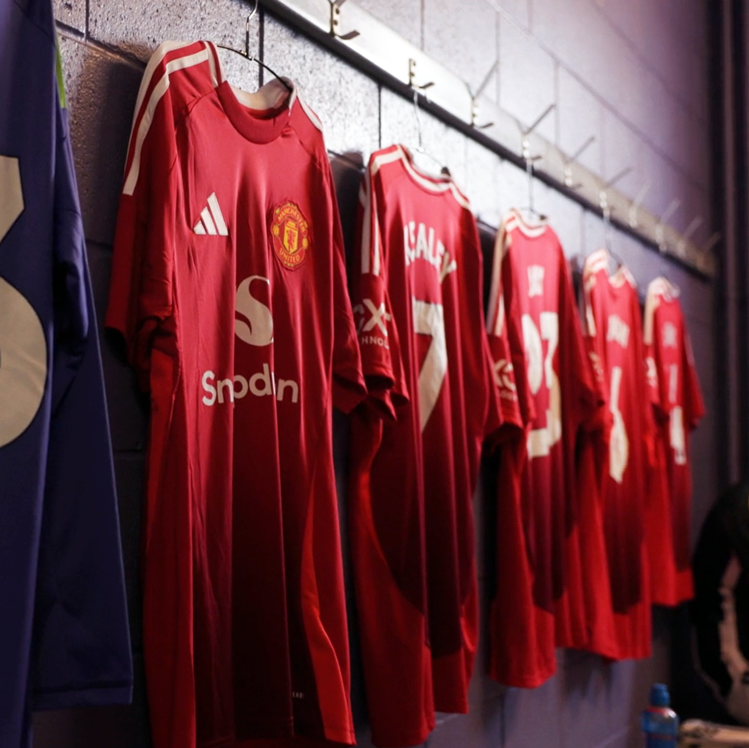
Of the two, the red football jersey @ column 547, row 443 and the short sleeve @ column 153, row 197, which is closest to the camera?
the short sleeve

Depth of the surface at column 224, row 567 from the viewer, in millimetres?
1454 millimetres

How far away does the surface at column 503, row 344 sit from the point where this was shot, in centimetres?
194.6 centimetres

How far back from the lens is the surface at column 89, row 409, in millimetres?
1318 millimetres

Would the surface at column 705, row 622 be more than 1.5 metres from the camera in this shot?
yes

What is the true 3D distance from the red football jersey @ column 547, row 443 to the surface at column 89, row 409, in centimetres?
92.0 centimetres

